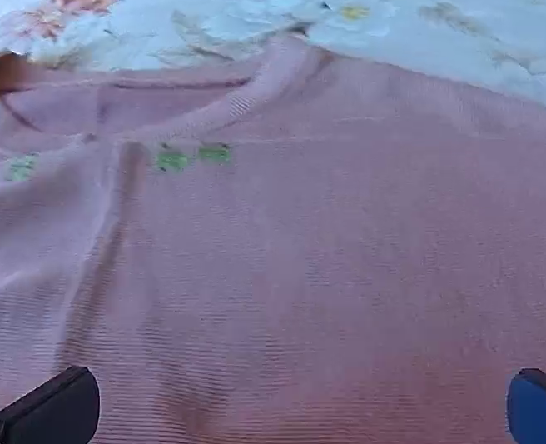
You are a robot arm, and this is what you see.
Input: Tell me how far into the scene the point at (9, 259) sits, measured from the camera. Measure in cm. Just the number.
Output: 23.6
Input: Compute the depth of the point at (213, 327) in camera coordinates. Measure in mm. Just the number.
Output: 202
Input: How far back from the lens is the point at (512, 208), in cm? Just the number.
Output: 22.3
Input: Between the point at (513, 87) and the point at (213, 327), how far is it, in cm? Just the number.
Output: 18.9
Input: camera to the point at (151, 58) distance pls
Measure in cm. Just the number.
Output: 34.0
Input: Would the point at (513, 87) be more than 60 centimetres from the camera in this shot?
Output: No.
